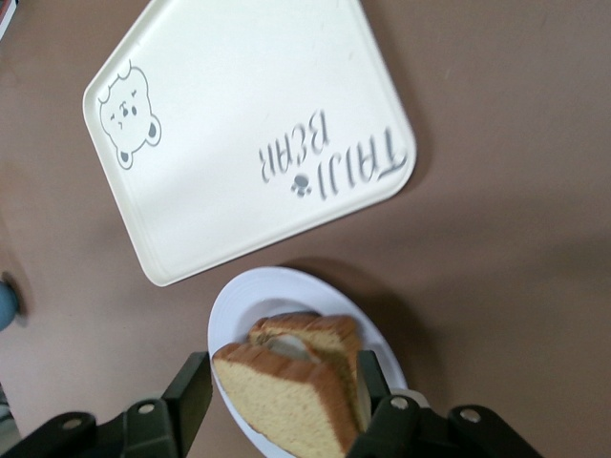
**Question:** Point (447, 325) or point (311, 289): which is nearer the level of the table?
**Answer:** point (447, 325)

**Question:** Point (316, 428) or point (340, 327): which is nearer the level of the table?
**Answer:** point (340, 327)

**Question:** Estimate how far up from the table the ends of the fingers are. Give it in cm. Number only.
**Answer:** 15

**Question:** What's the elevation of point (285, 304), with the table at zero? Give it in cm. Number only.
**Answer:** 2

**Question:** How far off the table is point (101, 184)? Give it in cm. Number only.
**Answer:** 0

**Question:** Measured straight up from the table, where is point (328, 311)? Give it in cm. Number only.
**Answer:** 3

